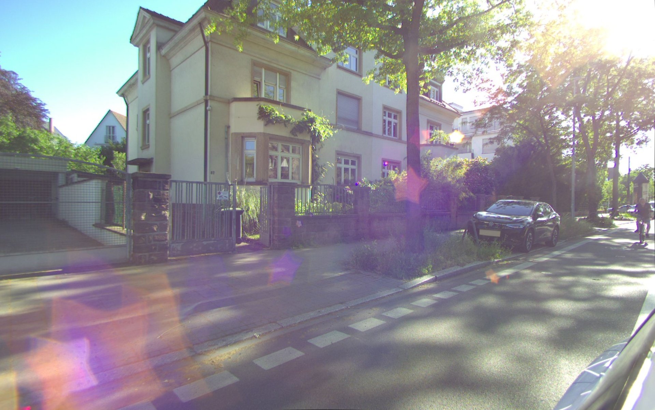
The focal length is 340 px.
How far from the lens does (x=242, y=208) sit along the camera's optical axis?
11.6 meters

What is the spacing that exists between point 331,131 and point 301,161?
3426 millimetres

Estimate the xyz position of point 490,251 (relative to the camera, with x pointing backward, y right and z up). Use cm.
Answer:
(-892, 442, -128)

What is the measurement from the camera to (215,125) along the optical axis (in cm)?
1323

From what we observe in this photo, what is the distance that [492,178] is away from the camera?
929 inches

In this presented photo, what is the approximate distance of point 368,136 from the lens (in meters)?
19.6

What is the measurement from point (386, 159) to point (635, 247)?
12.2 meters

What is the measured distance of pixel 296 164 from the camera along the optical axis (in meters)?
16.3

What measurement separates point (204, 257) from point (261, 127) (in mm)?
6940

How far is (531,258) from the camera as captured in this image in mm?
9449

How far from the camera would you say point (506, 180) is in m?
27.2

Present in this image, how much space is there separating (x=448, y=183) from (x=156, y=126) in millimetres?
14330

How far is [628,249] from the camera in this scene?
10980 mm

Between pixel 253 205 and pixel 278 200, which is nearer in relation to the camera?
pixel 278 200

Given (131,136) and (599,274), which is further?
(131,136)

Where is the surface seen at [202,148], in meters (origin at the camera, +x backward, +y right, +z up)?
(-13.51, -4.80, 2.03)

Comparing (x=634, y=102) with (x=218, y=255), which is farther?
(x=634, y=102)

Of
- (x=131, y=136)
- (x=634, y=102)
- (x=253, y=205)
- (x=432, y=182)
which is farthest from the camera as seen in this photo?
(x=634, y=102)

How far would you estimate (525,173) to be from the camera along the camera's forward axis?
2603cm

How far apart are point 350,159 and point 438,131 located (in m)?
8.01

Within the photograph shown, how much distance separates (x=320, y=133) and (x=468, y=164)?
11.5 m

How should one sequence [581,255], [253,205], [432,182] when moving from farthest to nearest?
1. [432,182]
2. [253,205]
3. [581,255]

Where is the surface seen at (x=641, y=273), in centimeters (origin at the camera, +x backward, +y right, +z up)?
(-728, 685, -150)
